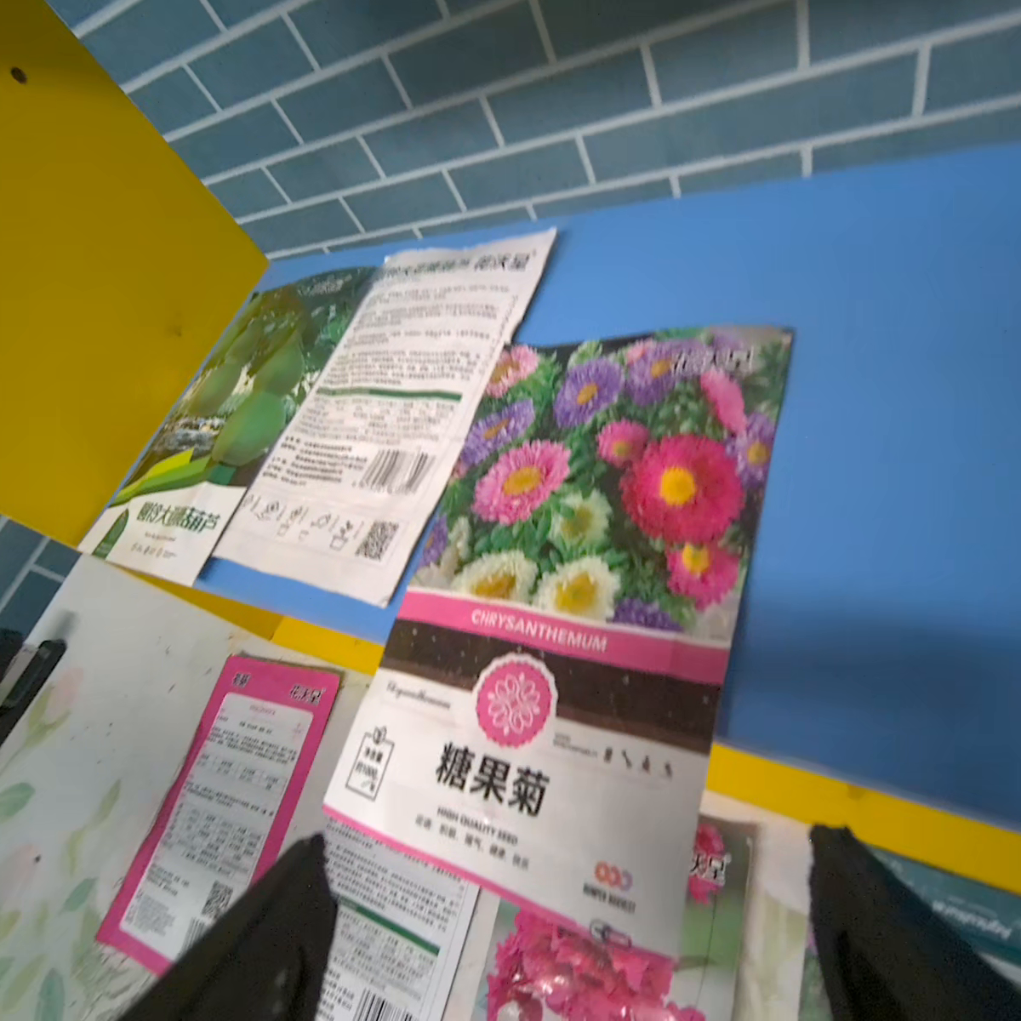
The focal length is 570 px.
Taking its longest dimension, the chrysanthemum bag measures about 0.172 m.
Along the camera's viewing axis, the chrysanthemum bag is 0.177 m out.
